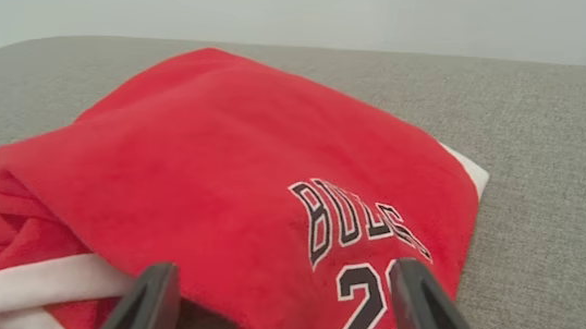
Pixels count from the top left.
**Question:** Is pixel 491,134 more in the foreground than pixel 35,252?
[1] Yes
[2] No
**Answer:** 2

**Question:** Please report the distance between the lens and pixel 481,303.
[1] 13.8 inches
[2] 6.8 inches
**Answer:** 2

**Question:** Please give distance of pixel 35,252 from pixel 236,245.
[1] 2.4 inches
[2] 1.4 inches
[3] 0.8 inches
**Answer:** 1

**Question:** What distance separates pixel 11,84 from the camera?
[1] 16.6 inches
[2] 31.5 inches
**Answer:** 1

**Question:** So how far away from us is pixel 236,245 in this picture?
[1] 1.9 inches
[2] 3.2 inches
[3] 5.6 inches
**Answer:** 3

